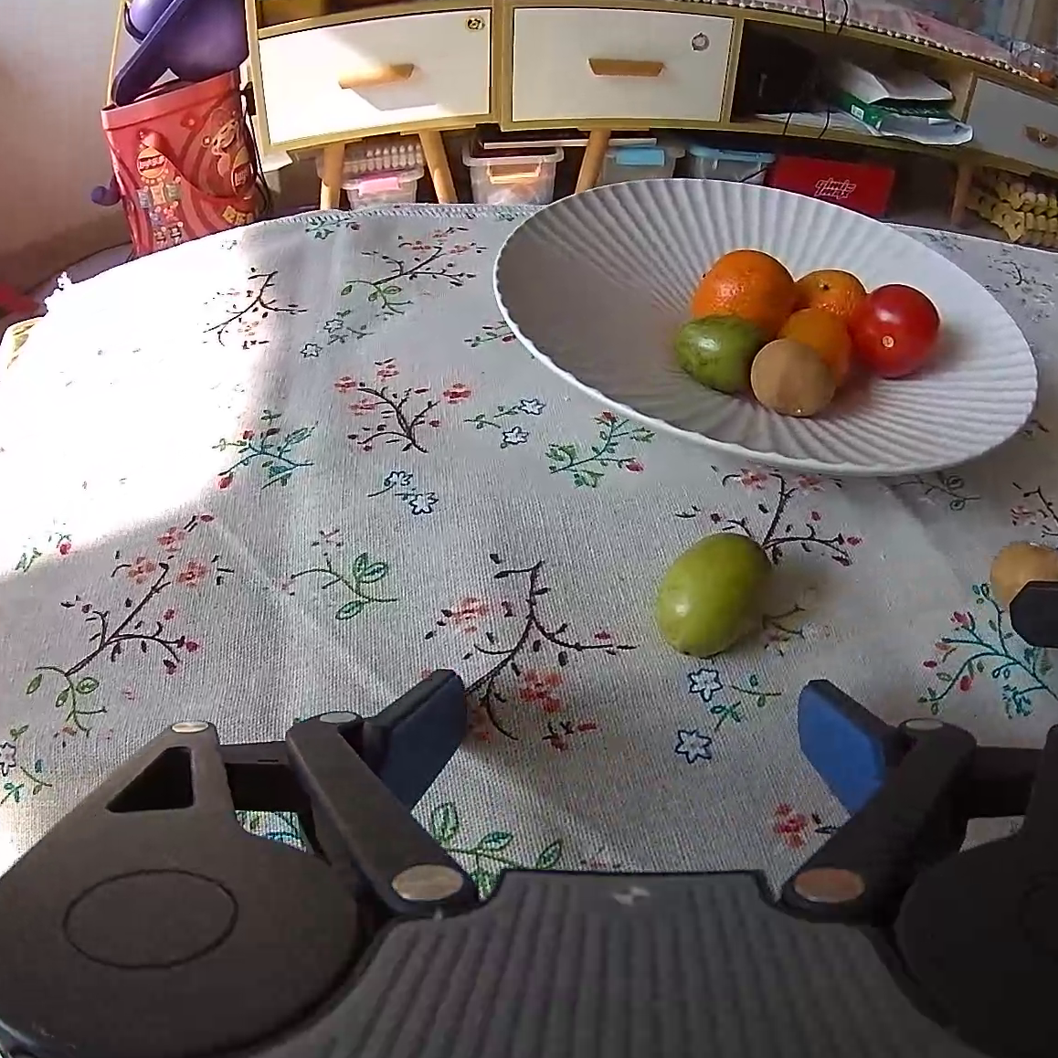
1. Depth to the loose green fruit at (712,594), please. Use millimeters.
165
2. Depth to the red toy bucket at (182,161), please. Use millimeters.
788
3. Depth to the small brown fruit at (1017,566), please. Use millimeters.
169
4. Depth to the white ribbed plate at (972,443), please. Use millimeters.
190
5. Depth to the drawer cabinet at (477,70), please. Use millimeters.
857
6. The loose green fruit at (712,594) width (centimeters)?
3.4
